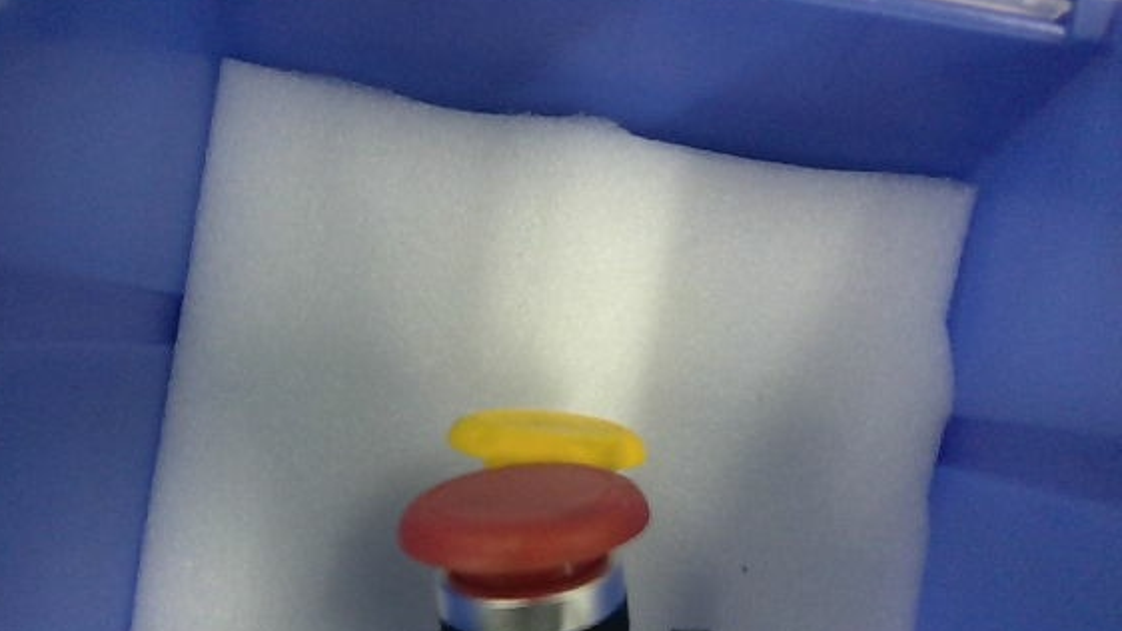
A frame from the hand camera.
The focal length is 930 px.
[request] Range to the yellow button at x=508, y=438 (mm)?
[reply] ~185 millimeters
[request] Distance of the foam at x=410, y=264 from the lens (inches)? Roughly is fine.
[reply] ~8 inches
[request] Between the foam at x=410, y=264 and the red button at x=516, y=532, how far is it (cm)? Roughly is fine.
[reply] ~8 centimeters
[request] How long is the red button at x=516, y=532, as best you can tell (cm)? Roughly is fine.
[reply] ~4 centimeters
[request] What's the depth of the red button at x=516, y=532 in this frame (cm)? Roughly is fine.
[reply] ~15 centimeters
